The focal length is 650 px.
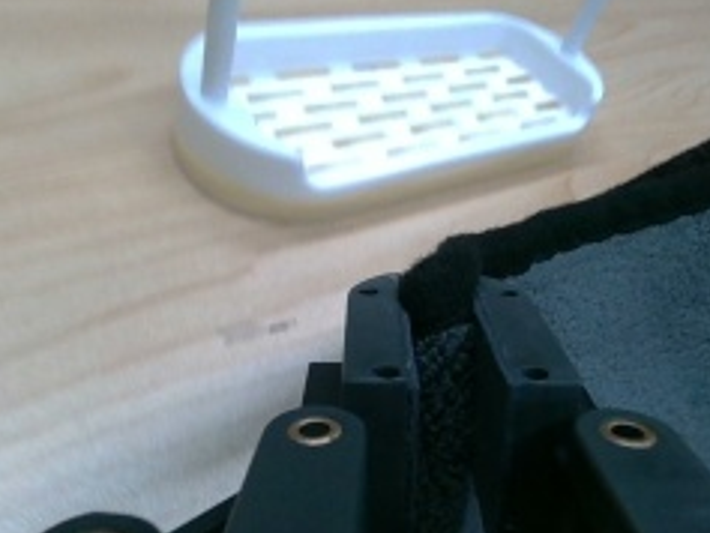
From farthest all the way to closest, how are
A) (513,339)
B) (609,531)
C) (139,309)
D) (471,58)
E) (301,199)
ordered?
(471,58) → (301,199) → (139,309) → (513,339) → (609,531)

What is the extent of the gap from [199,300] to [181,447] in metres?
0.04

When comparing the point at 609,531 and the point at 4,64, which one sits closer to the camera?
the point at 609,531

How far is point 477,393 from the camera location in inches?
3.54

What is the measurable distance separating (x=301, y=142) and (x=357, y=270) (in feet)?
0.15

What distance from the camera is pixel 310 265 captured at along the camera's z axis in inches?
7.26

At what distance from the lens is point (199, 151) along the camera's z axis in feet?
0.61

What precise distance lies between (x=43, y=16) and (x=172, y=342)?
0.486ft

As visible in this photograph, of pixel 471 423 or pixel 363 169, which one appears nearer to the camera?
pixel 471 423

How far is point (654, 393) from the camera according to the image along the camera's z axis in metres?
0.13

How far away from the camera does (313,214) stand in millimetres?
192

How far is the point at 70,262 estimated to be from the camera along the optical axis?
16.5cm

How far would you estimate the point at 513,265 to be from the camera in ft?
0.36

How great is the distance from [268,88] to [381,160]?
47 mm

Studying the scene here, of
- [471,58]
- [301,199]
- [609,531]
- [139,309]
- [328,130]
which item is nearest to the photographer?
[609,531]

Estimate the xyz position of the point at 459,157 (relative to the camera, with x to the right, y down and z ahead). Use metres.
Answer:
(0.034, -0.036, 0.214)

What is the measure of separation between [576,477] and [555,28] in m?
0.33

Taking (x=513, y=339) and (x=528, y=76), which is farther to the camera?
(x=528, y=76)

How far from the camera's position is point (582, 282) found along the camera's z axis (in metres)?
0.12

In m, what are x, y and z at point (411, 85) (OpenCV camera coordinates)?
(0.021, -0.066, 0.242)

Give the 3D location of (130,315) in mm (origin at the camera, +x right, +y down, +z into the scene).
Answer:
(-54, 12, 158)

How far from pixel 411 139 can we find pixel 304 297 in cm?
7.5

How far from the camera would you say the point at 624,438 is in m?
0.07
